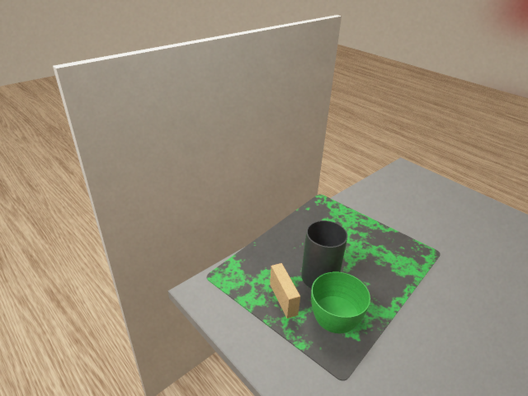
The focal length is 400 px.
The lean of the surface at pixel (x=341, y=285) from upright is 10 degrees.
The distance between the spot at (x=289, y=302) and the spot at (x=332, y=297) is 0.11 m.
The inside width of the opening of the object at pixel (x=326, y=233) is 0.08 m.
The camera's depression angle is 36 degrees.
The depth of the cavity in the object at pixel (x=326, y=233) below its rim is 0.12 m.
